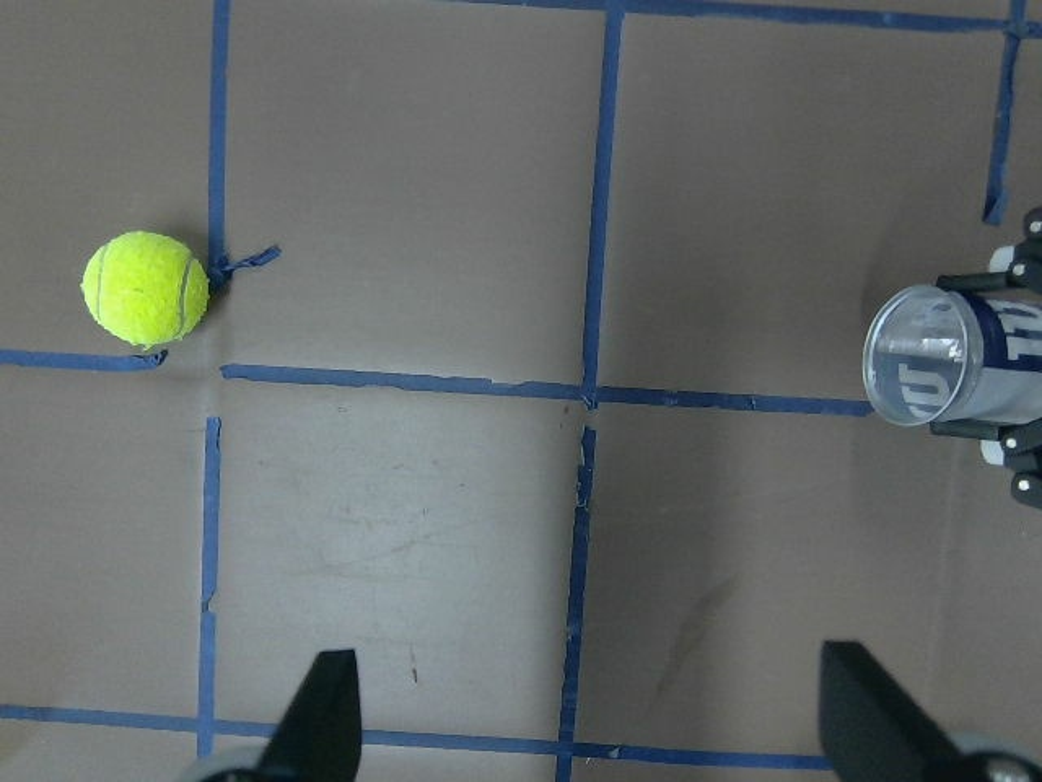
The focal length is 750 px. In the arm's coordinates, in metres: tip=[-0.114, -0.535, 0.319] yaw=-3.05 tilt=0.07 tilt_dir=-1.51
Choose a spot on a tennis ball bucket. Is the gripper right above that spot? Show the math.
Tennis ball bucket: pixel (950, 357)
Spot straight below the gripper: (548, 460)
Offset right in the picture ≈ 0.194 m
Offset up in the picture ≈ 0.063 m
Picture right, in the arm's axes = (cos(yaw), sin(yaw)) = (cos(-3.05), sin(-3.05)) = (-0.996, -0.091)
Picture up, in the arm's axes = (-sin(yaw), cos(yaw)) = (0.091, -0.996)
Move = offset right · picture right + offset up · picture up = 0.194 · (-0.996, -0.091) + 0.063 · (0.091, -0.996) = (-0.187, -0.080) m
Target = tip + move = (-0.114, -0.535) + (-0.187, -0.080) = (-0.301, -0.615) m
Distance to move = √((-0.187)² + (-0.080)²) = 0.203 m
Lined up (within 0.02 m)? 0.203 ≥ 0.02, so no
